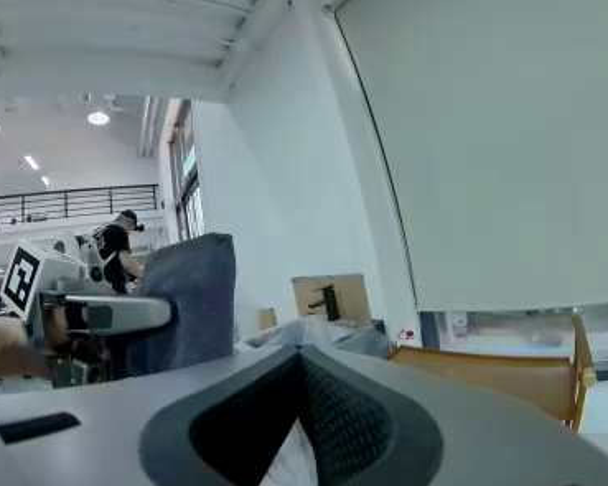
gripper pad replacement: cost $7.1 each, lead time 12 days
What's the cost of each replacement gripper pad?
$7.1 each
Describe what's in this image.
A wrist or gripper camera view of a white-walled indoor space, with a second gripper by a dark padded object, a person in a cap behind it, an open cardboard box and a tan chair.
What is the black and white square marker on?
It's on the white gripper device at the left.
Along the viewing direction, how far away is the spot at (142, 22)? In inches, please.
49.0
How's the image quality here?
It's bright enough but a bit soft, with wide-angle distortion.
